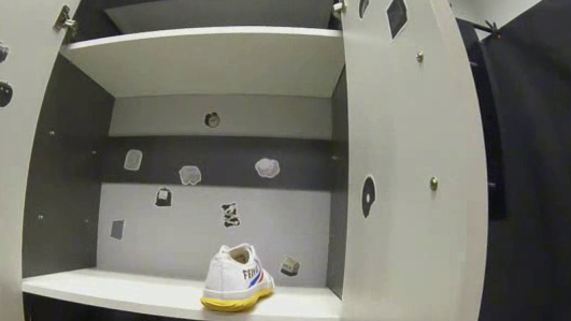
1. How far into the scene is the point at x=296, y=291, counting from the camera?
56.2cm or so.
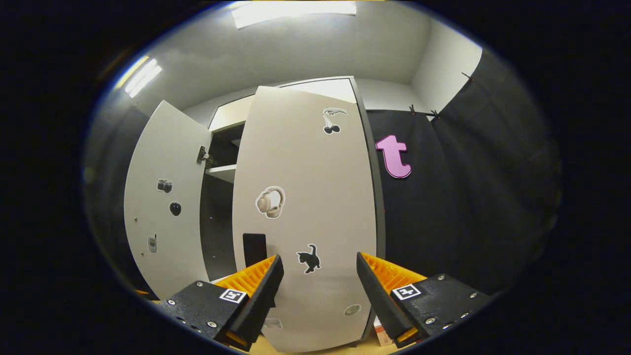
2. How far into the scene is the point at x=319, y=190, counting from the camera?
29.6cm or so.
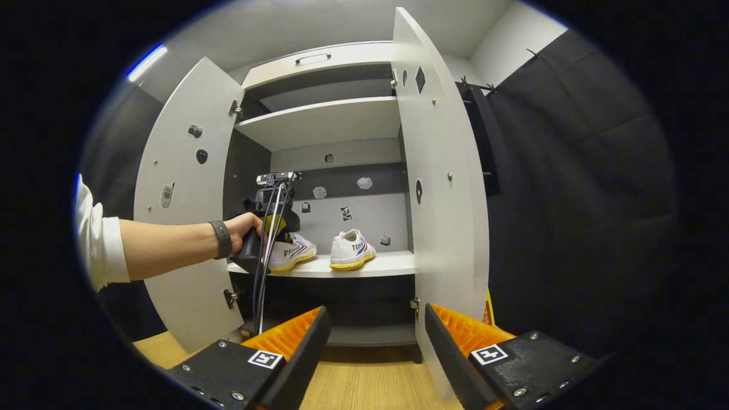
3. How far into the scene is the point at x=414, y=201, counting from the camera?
35.8cm or so.
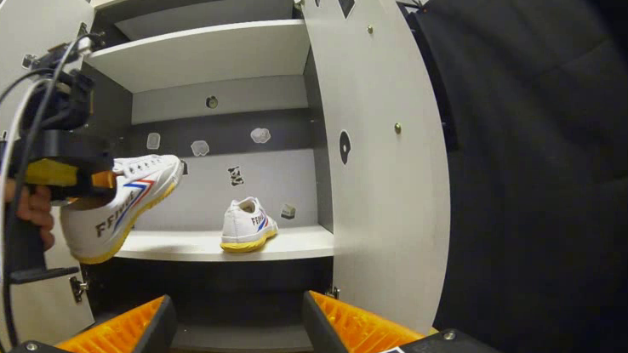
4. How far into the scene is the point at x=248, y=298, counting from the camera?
57.0cm or so.
